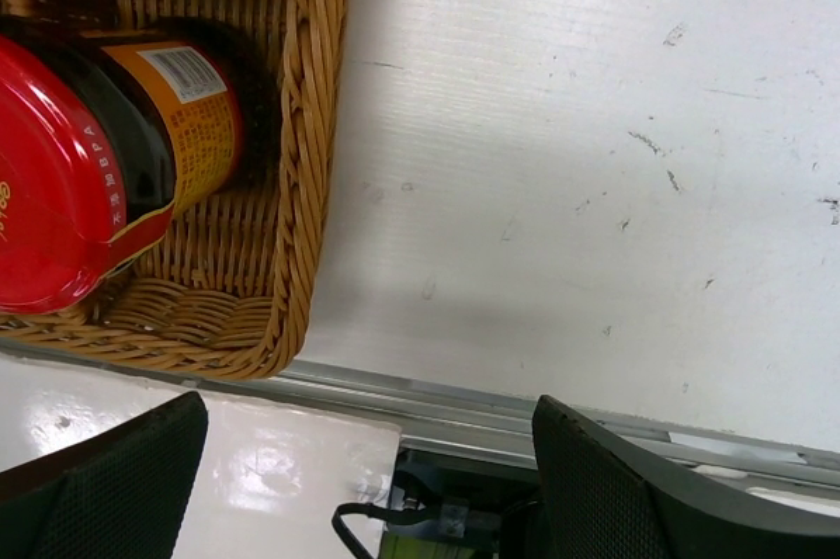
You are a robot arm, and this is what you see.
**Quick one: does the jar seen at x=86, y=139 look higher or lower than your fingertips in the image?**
Higher.

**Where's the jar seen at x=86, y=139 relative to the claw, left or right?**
Left.

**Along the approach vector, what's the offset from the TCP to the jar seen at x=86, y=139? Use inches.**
About 1.0 in.

